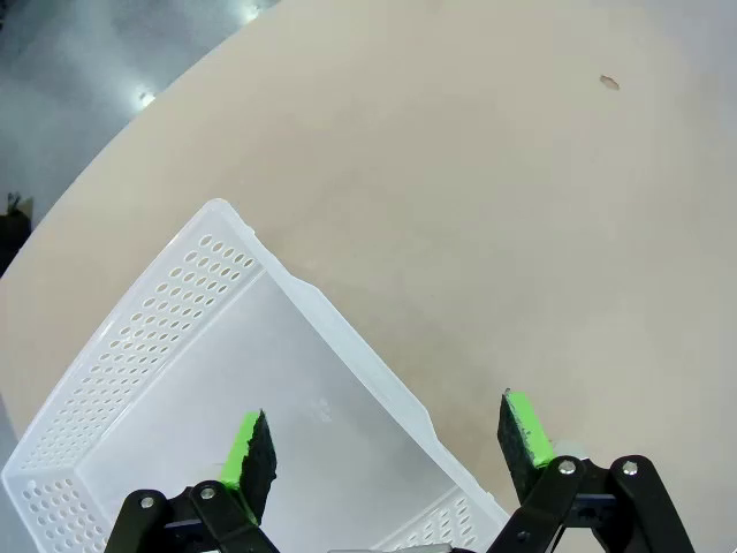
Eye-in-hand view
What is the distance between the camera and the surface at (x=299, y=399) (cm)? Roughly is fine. 25 centimeters
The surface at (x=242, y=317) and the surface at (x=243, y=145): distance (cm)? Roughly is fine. 12 centimeters
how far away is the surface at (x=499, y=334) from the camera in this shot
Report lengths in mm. 250 millimeters
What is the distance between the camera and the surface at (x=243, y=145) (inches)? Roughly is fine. 11 inches
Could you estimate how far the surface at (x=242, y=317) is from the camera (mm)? 261 millimeters
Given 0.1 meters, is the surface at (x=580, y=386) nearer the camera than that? no
